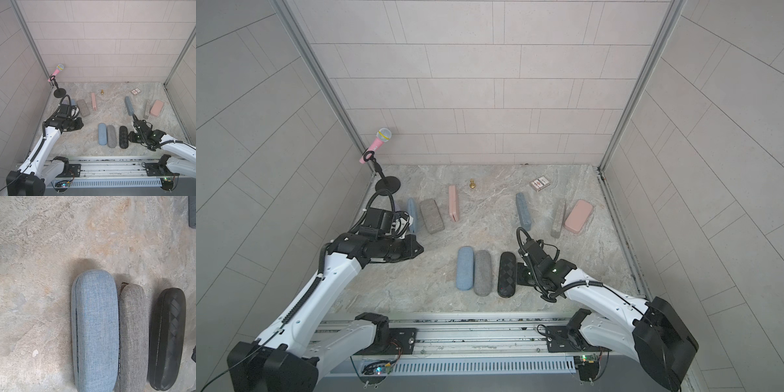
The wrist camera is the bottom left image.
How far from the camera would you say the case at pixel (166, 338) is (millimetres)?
327 millimetres.
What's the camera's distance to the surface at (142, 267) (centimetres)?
33.9 centimetres.
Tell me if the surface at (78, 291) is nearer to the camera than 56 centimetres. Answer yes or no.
Yes.
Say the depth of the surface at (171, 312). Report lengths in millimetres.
331 millimetres.
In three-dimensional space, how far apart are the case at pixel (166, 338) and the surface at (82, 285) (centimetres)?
16.4 centimetres.
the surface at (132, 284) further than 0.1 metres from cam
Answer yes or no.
Yes.
